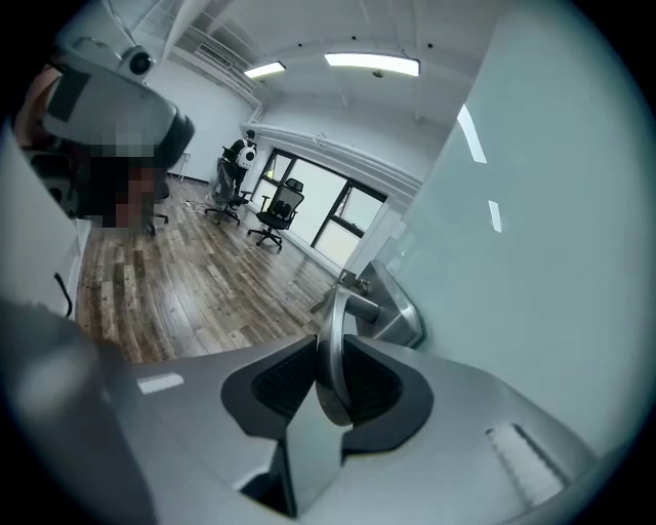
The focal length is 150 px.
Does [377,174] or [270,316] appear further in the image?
[377,174]

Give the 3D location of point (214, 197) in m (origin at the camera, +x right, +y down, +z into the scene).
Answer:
(-1.834, -0.994, 2.044)

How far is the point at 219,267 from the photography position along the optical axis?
146.3 centimetres

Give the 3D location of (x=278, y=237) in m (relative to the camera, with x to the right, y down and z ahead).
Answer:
(-0.936, -0.404, 2.739)

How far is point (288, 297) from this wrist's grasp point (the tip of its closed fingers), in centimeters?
169.5

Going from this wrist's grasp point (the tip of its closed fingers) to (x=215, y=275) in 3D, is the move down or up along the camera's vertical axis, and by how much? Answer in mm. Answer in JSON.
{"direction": "down", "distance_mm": 107}

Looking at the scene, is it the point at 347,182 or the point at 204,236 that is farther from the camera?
the point at 347,182

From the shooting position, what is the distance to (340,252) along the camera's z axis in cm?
309.0

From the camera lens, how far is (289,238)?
3.229 meters

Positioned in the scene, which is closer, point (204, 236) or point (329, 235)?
point (204, 236)

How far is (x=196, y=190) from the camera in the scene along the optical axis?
269.7cm

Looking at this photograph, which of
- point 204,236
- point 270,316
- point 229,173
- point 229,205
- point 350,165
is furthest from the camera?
point 350,165

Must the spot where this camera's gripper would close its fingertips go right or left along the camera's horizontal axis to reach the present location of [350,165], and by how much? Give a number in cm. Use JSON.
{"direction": "right", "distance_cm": 39.8}

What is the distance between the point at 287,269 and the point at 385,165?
2184mm

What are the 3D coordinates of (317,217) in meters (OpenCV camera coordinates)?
(-0.260, -0.898, 3.264)

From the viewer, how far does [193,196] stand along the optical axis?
7.862ft

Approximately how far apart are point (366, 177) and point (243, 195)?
2.203 meters

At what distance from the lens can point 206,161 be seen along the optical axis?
2.935 metres

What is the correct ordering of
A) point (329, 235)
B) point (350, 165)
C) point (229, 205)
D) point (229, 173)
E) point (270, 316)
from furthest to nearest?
1. point (329, 235)
2. point (350, 165)
3. point (229, 205)
4. point (229, 173)
5. point (270, 316)

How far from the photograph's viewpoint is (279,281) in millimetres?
1859

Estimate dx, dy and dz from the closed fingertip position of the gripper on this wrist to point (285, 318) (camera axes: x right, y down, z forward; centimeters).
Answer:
(-41.7, 51.9, 130.4)

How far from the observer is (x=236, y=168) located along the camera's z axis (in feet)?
6.598

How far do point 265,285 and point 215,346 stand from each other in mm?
883

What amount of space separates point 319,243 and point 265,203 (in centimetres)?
161.4

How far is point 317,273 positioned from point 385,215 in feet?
5.056

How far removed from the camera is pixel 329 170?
3.061 metres

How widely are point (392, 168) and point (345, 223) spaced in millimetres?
1318
